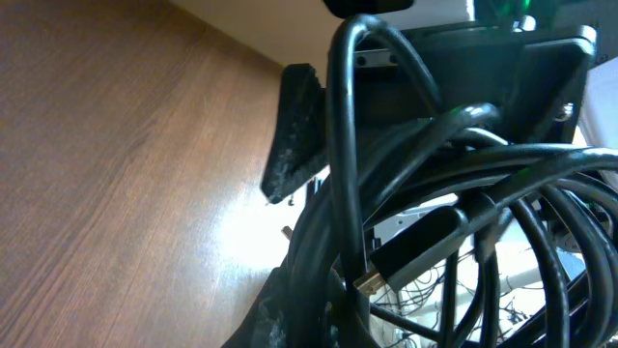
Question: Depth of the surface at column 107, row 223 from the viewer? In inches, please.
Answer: about 16.5 inches

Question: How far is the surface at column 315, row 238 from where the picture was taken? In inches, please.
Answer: about 3.6 inches

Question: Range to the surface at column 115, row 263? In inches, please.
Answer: about 15.8 inches

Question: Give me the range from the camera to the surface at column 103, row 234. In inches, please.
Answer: about 16.2 inches

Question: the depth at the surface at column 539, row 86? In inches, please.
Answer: about 4.5 inches

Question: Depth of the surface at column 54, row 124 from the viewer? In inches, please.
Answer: about 17.8 inches

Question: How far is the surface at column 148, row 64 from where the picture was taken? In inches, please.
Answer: about 24.0 inches

